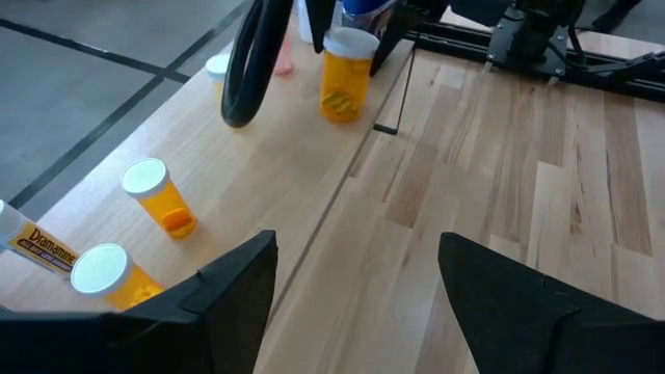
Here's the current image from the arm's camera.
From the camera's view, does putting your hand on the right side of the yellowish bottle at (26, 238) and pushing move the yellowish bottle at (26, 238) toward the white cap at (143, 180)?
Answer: no
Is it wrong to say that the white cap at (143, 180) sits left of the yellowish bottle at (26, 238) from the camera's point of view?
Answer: yes
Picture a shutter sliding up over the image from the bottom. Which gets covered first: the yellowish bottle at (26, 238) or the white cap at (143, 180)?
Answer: the yellowish bottle
